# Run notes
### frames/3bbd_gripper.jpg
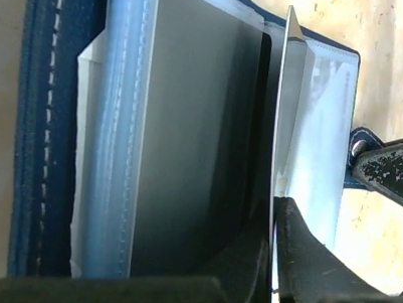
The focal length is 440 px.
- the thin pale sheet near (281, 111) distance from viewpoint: 0.143 m
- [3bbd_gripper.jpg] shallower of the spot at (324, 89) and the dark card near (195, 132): the dark card near (195, 132)
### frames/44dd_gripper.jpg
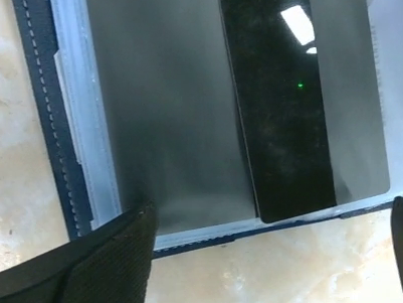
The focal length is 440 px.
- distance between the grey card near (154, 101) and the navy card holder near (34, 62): 0.040 m
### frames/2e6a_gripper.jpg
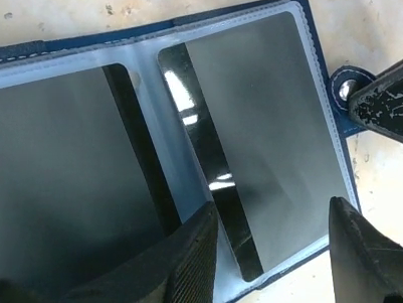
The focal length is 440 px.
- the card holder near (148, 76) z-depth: 0.141 m
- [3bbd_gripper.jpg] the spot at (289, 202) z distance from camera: 0.135 m
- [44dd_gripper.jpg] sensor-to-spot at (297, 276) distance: 0.177 m
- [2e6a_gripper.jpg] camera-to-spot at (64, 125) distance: 0.132 m
